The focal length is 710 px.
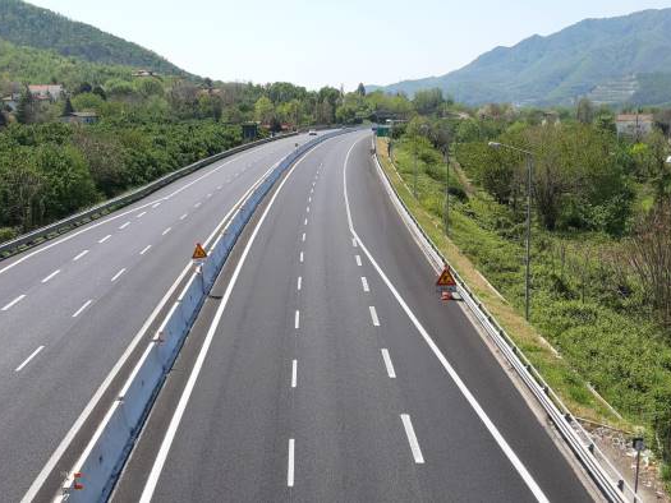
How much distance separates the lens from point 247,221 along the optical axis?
50702 millimetres

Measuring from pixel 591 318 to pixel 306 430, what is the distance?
85.3 ft

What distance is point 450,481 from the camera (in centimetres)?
1662

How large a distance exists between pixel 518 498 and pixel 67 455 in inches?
422

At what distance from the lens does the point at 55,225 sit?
44.3 metres

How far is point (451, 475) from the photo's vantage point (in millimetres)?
16898

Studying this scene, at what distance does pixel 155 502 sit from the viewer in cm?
1563

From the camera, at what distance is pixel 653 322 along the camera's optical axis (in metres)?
41.3

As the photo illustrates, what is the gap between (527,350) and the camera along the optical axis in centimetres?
2702

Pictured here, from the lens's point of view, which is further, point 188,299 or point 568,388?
point 188,299

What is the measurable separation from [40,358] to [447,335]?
14.6 meters

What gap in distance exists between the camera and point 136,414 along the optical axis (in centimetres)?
1936

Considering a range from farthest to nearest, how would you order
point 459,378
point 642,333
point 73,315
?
point 642,333, point 73,315, point 459,378

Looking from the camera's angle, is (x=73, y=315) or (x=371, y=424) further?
(x=73, y=315)

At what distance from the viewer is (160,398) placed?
21158 millimetres

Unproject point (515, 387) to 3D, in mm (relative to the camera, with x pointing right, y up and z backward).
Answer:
(5672, -4284, -22515)

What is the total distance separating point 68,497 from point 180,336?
1219 centimetres

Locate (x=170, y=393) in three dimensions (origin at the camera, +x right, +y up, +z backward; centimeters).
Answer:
(-496, -429, -2150)

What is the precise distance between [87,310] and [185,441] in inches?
484

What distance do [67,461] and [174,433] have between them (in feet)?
9.31

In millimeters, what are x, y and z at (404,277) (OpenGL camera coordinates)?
(3476, -1320, -36009)

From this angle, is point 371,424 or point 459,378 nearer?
point 371,424

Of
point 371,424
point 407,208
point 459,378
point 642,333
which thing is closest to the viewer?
point 371,424
